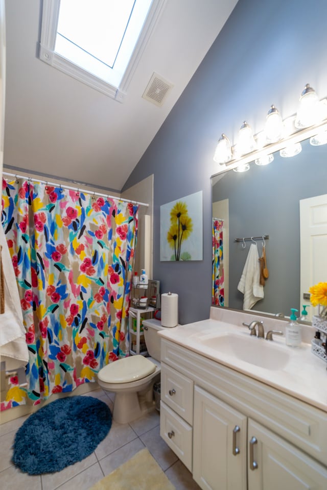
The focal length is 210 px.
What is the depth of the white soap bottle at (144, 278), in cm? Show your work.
Opposite edges: (144, 269), (143, 287)
Real span: about 18.8 cm
Span in the image = sqrt((144 - 143)^2 + (287 - 269)^2) = 18 px
Depth = focal length * real span / span in the image = 210 * 18.8 / 18 = 219.3 cm
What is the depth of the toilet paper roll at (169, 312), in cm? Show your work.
Opposite edges: (169, 292), (169, 328)
Real span: about 29.7 cm
Span in the image = 328 - 292 = 36 px
Depth = focal length * real span / span in the image = 210 * 29.7 / 36 = 173.2 cm
